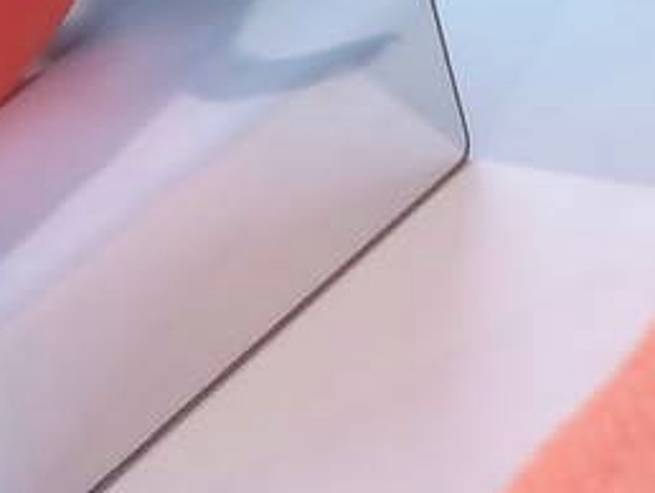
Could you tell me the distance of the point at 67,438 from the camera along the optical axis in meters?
0.288

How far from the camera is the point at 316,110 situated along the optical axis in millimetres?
301

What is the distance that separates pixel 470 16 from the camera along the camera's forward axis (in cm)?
41.2

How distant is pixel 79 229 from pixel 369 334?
0.091 metres

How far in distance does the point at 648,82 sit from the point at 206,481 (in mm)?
189

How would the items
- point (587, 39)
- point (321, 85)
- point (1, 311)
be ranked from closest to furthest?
point (1, 311) → point (321, 85) → point (587, 39)

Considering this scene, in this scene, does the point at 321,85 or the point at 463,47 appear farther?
the point at 463,47

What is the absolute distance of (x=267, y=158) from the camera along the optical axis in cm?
29.6

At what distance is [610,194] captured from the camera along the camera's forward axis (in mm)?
336

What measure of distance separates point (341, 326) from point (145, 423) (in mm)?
59

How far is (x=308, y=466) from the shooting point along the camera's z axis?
29.3 centimetres

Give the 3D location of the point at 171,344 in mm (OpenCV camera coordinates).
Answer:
(-40, 25, 300)

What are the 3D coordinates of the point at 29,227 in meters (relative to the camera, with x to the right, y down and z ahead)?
(-0.066, -0.004, 0.255)

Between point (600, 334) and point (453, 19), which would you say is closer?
point (600, 334)

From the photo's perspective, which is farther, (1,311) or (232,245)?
(232,245)

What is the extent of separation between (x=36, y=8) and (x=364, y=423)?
134 millimetres

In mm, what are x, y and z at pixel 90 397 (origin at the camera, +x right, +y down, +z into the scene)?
(-58, 37, 287)

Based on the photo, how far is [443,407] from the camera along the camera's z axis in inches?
11.65

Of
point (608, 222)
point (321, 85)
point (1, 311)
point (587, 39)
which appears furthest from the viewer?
point (587, 39)

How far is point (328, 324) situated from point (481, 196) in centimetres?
6.3

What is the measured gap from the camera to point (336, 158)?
1.032ft

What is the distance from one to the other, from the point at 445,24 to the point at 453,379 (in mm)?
161

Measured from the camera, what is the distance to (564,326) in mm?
306
